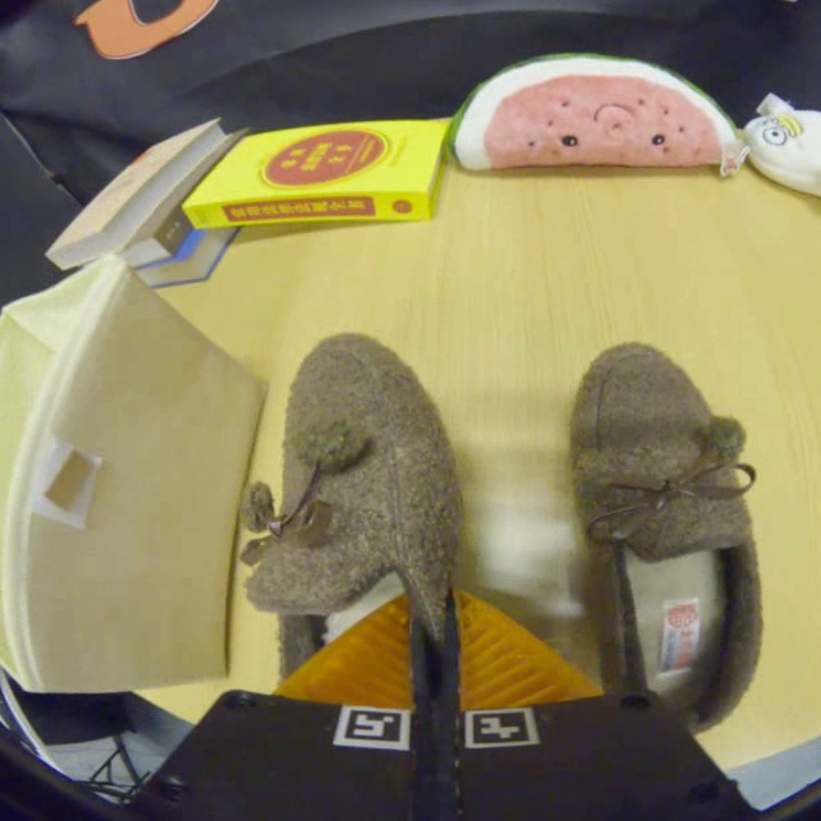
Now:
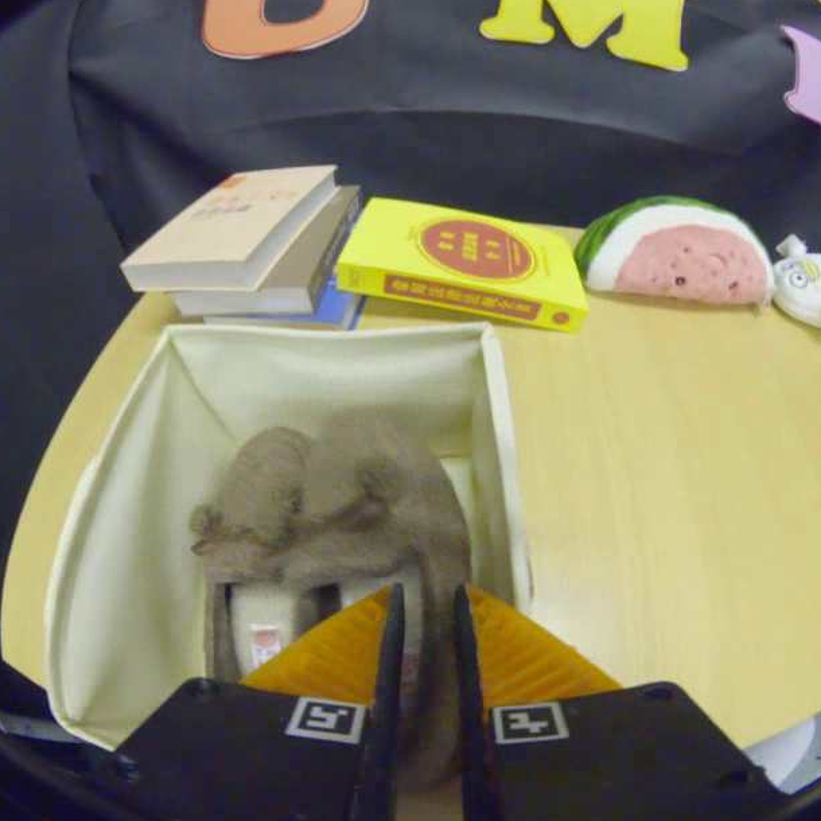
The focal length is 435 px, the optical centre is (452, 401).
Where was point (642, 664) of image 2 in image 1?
hidden
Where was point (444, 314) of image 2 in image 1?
[297, 228]
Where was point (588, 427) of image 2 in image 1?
[391, 326]
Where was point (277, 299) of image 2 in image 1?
[144, 252]
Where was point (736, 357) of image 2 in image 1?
[670, 228]
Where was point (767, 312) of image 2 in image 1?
[740, 177]
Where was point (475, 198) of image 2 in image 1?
[391, 107]
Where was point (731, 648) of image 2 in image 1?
hidden
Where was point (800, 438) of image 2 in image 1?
[759, 336]
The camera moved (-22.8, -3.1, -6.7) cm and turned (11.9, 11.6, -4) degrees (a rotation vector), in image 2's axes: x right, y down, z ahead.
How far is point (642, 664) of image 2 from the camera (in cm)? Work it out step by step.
Match in image 1: hidden, so can't triangulate
Depth by eye: about 22.4 cm
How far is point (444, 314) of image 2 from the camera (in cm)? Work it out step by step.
Match in image 1: (297, 228)
Lens distortion: too large to triangulate
Depth by eye: about 47.0 cm
